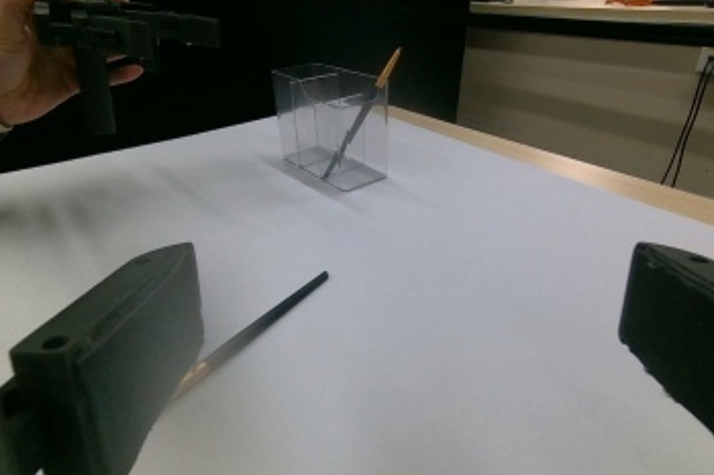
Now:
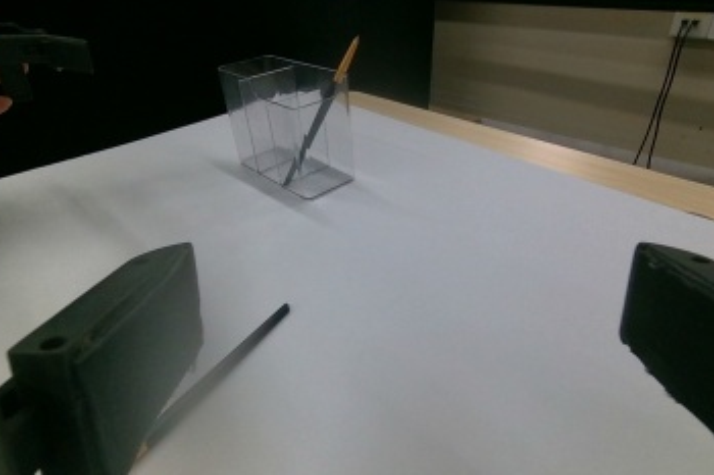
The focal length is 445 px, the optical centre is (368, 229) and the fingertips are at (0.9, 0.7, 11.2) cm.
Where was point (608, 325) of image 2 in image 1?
[609, 324]
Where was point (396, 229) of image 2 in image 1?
[424, 220]
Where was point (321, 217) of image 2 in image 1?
[355, 206]
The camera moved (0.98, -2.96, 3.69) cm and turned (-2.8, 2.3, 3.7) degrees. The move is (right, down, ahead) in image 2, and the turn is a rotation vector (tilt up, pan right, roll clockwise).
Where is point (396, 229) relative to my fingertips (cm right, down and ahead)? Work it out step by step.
Same point in image 1: (424, 220)
Lens distortion: small
Corrected for the turn = (424, 220) rotated by (2.8, -2.3, -3.7) degrees = (405, 195)
Disparity in y = 195 − 229 = -34 px
Pixels from centre = 195 − 229 = -34 px
Depth = (focal length × move down − pixels from centre × move ahead) ÷ disparity = (445 × (-2.96) − (-34) × 3.69) ÷ (-34) = (-1317.2 − (-125.46)) ÷ (-34) = -1191.74 ÷ (-34) = 35.1 cm
Right of the camera = (x − centre x) × depth ÷ focal length = (396 − 368) × 35.1 ÷ 445 = 2.2 cm
Down from the camera = (y − centre y) × depth ÷ focal length = (229 − 229) × 35.1 ÷ 445 = 0.0 cm
From the fingertips = (right, down, depth) − fingertips = (2.2, 0.0, 35.1) − (0.9, 0.7, 11.2) = (1.3, -0.7, 23.9) cm
Between the fingers? no
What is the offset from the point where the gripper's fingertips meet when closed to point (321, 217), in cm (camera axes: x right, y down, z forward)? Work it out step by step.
Same point in image 1: (355, 206)
Lens distortion: small
Corrected for the turn = (355, 206) rotated by (2.8, -2.3, -3.7) degrees = (335, 186)
Disparity in y = 186 − 217 = -31 px
Pixels from centre = 186 − 229 = -43 px
Depth = (focal length × move down − pixels from centre × move ahead) ÷ disparity = (445 × (-2.96) − (-43) × 3.69) ÷ (-31) = (-1317.2 − (-158.67)) ÷ (-31) = -1158.53 ÷ (-31) = 37.4 cm
Right of the camera = (x − centre x) × depth ÷ focal length = (321 − 368) × 37.4 ÷ 445 = -4.0 cm
Down from the camera = (y − centre y) × depth ÷ focal length = (217 − 229) × 37.4 ÷ 445 = -1.0 cm
From the fingertips = (right, down, depth) − fingertips = (-4.0, -1.0, 37.4) − (0.9, 0.7, 11.2) = (-4.9, -1.7, 26.2) cm
Between the fingers? no
